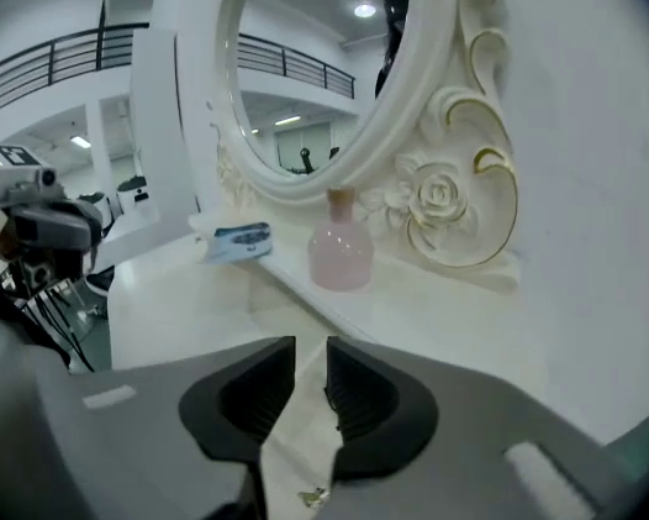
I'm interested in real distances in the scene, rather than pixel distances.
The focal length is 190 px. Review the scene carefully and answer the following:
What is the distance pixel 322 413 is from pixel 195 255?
512 millimetres

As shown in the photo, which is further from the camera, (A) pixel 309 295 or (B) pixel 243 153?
(B) pixel 243 153

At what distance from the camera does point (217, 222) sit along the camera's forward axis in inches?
16.57

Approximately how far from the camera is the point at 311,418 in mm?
168

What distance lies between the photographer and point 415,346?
5.77 inches

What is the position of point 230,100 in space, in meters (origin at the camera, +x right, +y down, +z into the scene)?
(-0.232, -0.396, 0.339)

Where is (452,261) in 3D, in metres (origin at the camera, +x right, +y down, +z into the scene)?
(0.149, 0.003, 0.197)

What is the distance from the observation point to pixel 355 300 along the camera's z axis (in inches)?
7.64

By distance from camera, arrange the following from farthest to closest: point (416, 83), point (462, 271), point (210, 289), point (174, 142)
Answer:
point (174, 142), point (210, 289), point (462, 271), point (416, 83)

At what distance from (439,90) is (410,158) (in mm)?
77

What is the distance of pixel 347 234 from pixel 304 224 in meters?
0.159

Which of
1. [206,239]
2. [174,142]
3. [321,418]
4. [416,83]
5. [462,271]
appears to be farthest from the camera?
[174,142]

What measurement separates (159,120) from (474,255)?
136.3 centimetres

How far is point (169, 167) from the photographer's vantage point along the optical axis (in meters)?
0.780

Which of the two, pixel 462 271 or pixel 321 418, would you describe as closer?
pixel 321 418

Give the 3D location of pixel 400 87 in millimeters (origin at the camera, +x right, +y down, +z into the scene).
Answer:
(81, -173, 139)

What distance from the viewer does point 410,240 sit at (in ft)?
0.729

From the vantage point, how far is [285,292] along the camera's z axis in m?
0.342

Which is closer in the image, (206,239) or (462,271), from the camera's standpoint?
(462,271)

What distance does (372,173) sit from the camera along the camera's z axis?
0.692 ft

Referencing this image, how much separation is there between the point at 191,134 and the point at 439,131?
3.639 ft

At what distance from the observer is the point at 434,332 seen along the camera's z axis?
0.156 meters

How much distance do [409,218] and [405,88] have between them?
14.2cm
